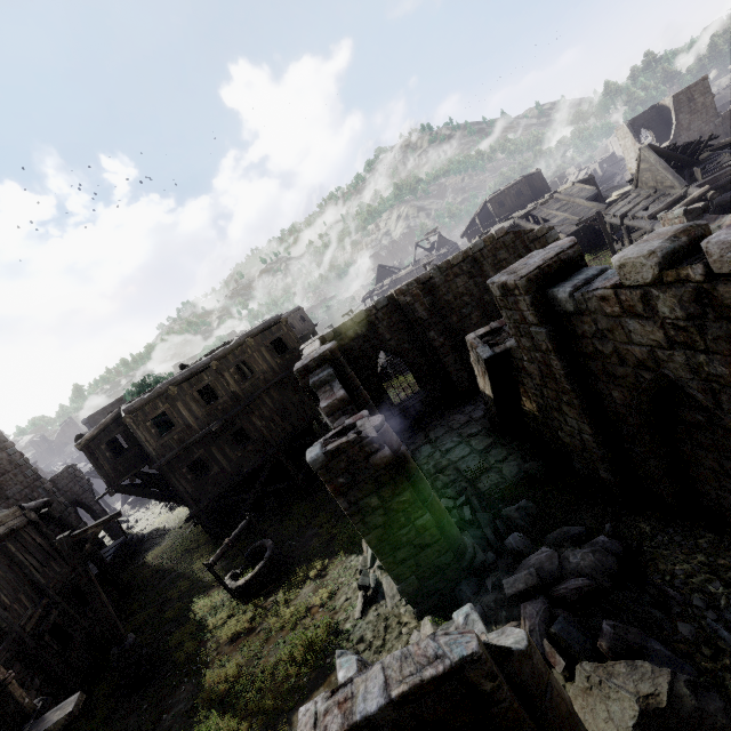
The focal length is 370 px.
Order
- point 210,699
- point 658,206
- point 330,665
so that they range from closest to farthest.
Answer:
point 330,665 < point 210,699 < point 658,206

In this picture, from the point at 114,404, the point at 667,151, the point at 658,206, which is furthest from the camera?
the point at 114,404

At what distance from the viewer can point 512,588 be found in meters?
6.46

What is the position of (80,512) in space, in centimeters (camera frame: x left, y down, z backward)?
(3881, 1999, -4978)

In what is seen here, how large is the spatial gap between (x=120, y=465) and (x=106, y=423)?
7.24 feet

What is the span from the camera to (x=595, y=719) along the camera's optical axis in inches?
176

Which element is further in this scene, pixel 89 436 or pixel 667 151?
pixel 667 151

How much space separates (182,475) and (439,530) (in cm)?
1432

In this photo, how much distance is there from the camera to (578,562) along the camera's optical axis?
20.9ft

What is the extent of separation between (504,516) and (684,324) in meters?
6.50

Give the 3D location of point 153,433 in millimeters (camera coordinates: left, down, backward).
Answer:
(9882, 3170, -17047)

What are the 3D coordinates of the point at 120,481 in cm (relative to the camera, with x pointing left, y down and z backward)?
(1204, 570, -1797)

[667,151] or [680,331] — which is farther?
[667,151]

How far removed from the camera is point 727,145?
89.5 ft

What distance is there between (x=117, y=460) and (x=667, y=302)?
21700mm

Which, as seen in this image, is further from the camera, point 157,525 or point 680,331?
point 157,525

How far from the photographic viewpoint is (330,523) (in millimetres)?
15773

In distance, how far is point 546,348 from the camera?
7.13 metres

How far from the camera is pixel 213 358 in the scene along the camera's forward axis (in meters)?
18.6

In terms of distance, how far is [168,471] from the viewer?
1711 cm

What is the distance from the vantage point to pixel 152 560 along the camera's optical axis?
20109 millimetres

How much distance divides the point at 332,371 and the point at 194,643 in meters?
9.11

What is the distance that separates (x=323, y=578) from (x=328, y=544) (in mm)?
2371
